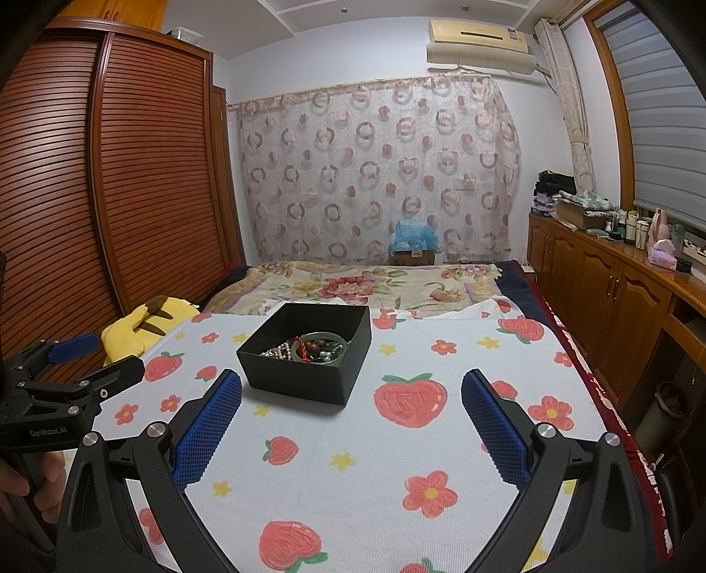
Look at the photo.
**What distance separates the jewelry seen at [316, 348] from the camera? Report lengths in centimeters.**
Roughly 31.8 centimeters from the viewpoint.

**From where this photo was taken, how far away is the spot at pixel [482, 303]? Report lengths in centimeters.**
That's 90.6 centimeters.

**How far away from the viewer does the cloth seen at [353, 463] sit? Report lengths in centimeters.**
That's 20.8 centimeters.

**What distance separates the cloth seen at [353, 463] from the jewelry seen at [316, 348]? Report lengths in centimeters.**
My estimate is 14.6 centimeters.

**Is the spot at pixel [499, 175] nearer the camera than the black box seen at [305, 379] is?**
no

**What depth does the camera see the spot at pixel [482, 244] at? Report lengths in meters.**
Roughly 1.944 meters from the viewpoint.

